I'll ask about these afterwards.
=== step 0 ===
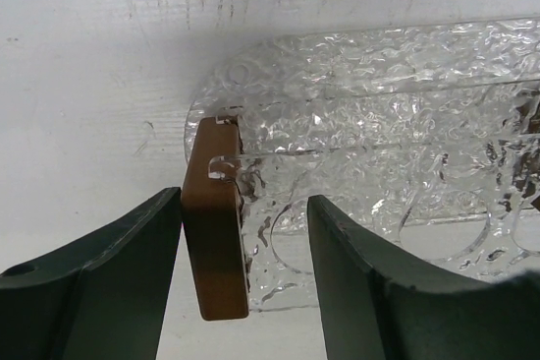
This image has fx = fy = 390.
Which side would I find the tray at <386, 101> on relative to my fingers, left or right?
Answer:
right
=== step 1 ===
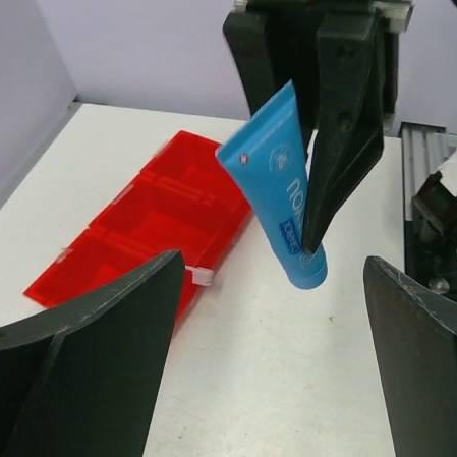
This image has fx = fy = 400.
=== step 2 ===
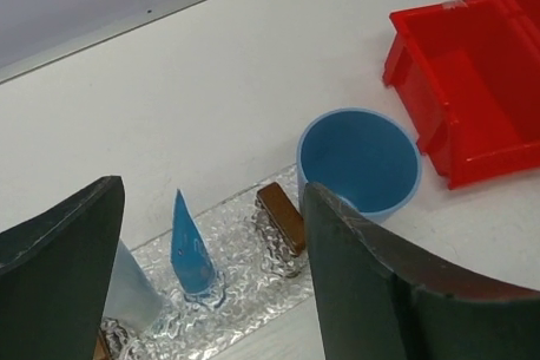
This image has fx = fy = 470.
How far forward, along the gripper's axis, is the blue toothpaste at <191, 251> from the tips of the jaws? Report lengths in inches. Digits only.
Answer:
2
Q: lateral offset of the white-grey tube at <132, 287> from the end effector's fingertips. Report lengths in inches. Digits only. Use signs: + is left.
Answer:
+2
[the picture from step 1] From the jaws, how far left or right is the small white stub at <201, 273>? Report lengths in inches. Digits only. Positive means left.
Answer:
+4
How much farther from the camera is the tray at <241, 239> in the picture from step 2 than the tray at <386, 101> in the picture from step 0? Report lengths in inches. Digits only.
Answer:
9
